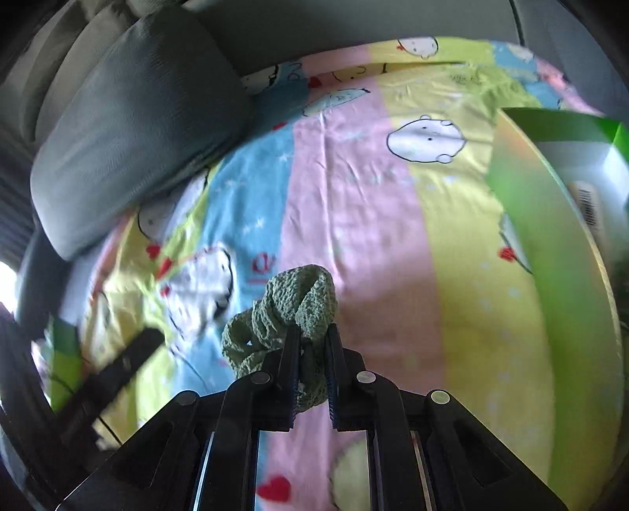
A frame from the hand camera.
the blanket near (x=354, y=219) distance from lens (inches) ... 7.5
the spot at (x=303, y=245)/the scrunchie near (x=291, y=310) farther from lens ... spot at (x=303, y=245)
distance between the blanket near (x=354, y=219) and the spot at (x=294, y=155) (inches) ... 5.1
spatial distance the spot at (x=433, y=209) to the scrunchie near (x=291, y=310) (inches) ... 5.2
depth at the spot at (x=115, y=227) (inches) ... 14.2
the spot at (x=447, y=329) range from camera (inches) ... 5.2
the spot at (x=373, y=108) ↔ the spot at (x=115, y=227) distance (inches) ... 19.6
